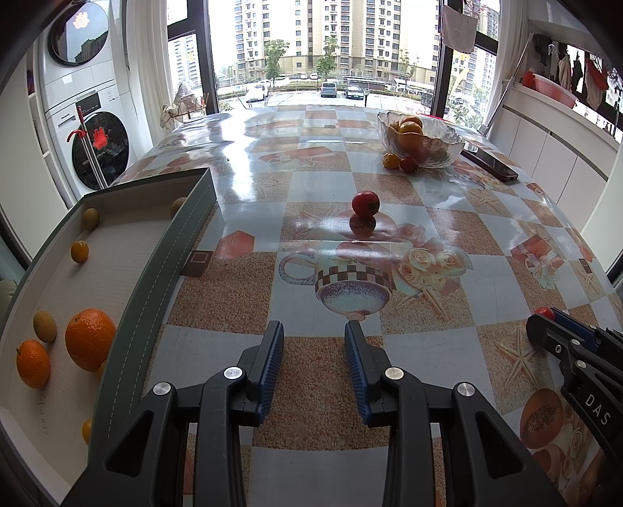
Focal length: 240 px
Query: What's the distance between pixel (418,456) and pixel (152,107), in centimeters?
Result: 196.2
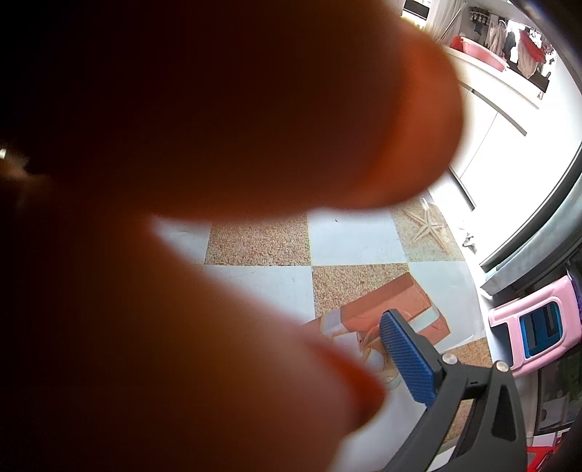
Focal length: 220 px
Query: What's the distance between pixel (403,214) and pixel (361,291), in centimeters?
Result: 8.2
